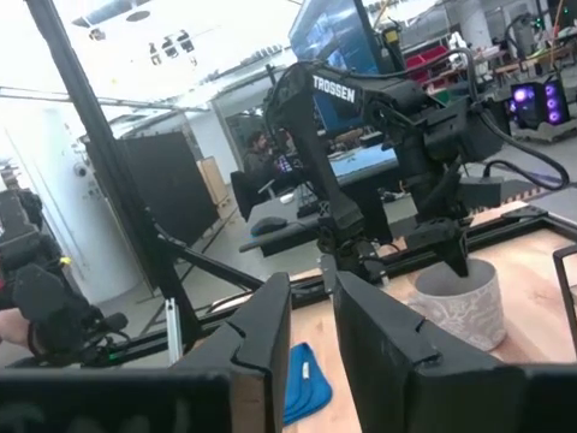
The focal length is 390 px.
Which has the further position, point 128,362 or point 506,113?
point 506,113

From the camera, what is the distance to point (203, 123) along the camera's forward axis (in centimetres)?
489.2

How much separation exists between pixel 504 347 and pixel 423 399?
51.7 cm

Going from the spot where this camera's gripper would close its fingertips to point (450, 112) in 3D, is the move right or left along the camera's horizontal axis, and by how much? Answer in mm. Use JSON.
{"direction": "right", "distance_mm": 188}

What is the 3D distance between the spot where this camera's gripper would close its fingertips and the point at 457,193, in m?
0.470

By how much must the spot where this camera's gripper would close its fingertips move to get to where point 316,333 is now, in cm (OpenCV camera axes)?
(4.2, 18.6, 57.3)

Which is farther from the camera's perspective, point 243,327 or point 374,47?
point 374,47

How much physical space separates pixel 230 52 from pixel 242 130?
3.058ft

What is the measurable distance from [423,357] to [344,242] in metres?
0.705

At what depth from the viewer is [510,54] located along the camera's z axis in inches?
176.84

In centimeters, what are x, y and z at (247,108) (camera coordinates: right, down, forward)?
(-52.1, -133.9, 485.6)

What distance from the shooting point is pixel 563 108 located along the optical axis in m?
4.091

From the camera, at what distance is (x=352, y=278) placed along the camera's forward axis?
103 mm

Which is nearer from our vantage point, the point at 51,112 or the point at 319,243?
the point at 319,243

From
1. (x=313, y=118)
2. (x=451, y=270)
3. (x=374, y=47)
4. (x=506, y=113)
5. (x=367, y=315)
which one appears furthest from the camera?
(x=506, y=113)

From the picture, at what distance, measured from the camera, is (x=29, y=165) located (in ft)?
13.119

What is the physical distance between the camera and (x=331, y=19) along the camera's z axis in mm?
1103

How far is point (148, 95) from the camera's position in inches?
185.48

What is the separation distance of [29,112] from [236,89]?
2.312 meters

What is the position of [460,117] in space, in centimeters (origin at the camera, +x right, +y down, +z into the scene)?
(20.1, -11.6, 46.2)

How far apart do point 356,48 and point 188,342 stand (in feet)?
2.696

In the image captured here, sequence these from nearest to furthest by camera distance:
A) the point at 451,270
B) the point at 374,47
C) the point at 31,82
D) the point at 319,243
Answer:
the point at 451,270 → the point at 319,243 → the point at 374,47 → the point at 31,82

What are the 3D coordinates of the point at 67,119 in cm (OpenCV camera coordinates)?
(-256.5, -112.4, 441.9)

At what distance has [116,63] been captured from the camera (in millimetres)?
4542

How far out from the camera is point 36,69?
4.088 metres

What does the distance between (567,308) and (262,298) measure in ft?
1.120

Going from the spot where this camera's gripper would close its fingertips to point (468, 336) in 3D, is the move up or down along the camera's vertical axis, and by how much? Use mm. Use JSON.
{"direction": "down", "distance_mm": 129}
